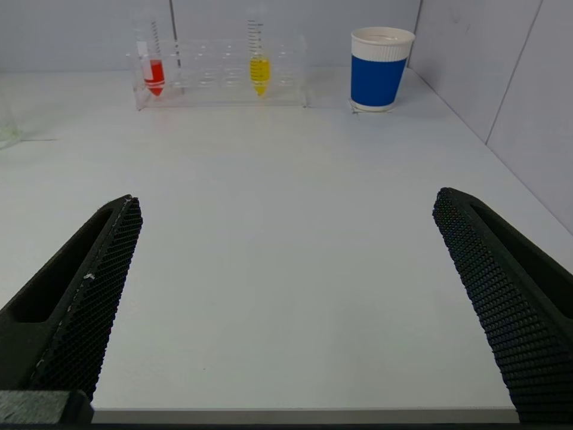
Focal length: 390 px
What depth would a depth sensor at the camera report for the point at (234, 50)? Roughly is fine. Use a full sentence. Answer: Measured from the camera, the point at (234, 50) is 0.65 metres away.
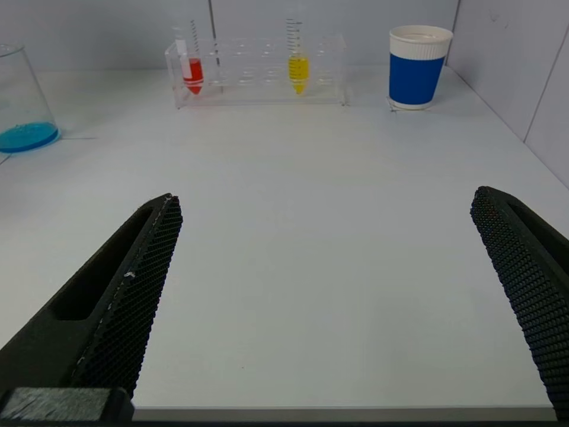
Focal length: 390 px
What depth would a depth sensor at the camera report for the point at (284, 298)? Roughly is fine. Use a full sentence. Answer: Measured from the camera, the point at (284, 298) is 0.27 metres away.
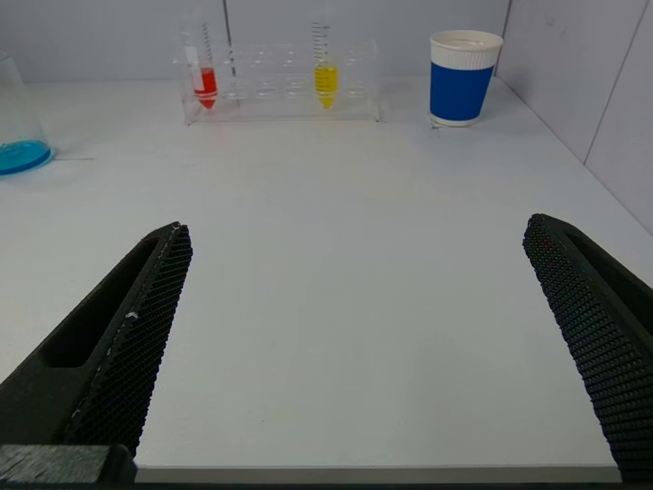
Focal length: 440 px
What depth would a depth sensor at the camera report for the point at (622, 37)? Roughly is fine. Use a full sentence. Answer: Measured from the camera, the point at (622, 37) is 0.39 metres away.
